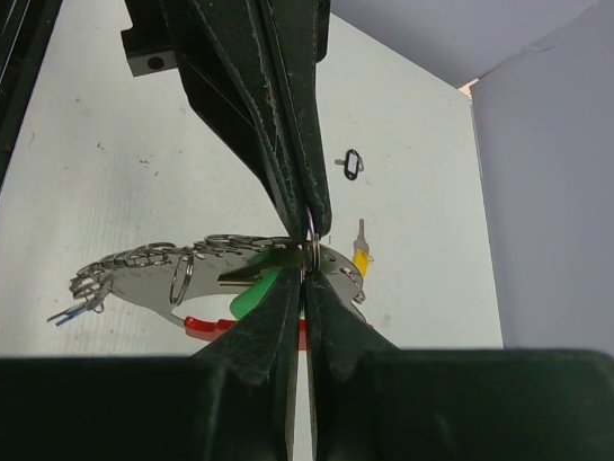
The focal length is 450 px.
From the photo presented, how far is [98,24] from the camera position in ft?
1.515

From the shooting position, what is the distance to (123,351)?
38.3cm

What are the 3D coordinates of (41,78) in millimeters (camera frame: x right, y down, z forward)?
(-249, -142, 410)

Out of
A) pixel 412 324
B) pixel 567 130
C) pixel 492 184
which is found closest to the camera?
pixel 412 324

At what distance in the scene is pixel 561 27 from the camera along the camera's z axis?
0.765 meters

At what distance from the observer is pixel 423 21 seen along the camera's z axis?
30.52 inches

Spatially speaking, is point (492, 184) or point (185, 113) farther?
point (492, 184)

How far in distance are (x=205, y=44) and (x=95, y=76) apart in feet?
1.162

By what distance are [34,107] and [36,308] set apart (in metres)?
0.182

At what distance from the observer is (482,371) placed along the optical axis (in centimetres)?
3.3

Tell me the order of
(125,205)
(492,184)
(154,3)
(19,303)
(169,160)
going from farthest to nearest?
(492,184), (169,160), (125,205), (19,303), (154,3)

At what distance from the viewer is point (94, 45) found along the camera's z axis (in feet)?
1.480

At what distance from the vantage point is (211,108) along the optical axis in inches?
6.47

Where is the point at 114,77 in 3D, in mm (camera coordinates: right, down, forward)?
(-199, -158, 454)

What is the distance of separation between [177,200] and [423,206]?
394 mm

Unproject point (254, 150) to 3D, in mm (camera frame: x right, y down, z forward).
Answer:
(-19, -28, 156)

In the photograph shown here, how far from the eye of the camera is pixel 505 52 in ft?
2.733

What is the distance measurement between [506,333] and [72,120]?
0.685 metres

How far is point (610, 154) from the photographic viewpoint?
65.1 centimetres

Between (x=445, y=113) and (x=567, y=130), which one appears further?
(x=445, y=113)

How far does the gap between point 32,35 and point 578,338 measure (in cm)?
76.6

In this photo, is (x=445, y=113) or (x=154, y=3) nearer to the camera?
(x=154, y=3)

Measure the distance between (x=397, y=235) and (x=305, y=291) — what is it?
1.730ft
